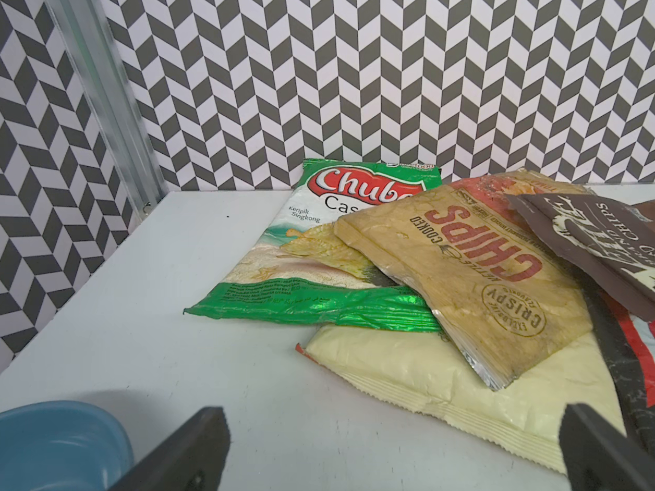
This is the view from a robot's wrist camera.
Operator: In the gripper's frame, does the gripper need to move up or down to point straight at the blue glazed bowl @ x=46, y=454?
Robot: down
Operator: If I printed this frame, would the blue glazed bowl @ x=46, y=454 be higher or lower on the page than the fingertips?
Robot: lower
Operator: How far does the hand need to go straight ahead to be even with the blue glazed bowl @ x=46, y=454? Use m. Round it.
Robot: 0.06 metres
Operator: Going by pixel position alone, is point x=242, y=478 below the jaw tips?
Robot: yes
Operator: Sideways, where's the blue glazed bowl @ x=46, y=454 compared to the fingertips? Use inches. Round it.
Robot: 8 inches to the left
